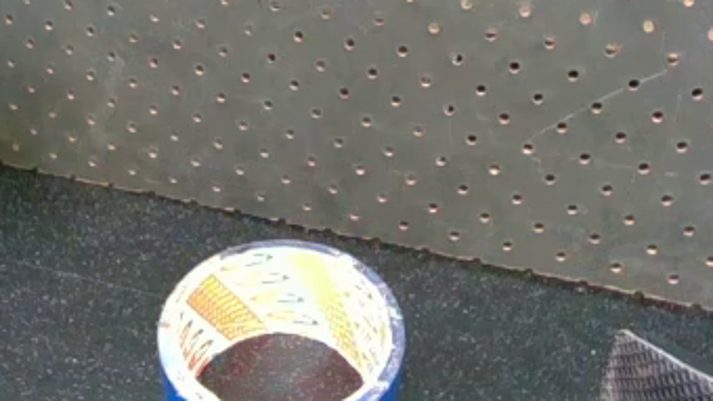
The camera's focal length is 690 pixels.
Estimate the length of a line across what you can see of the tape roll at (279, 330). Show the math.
Real size ~ 7.8 cm
Edges: (164, 372), (399, 372)
Size in pixels = 399 - 164 = 235 px
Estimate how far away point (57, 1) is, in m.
0.375
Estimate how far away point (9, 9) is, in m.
0.386
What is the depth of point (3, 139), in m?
0.417
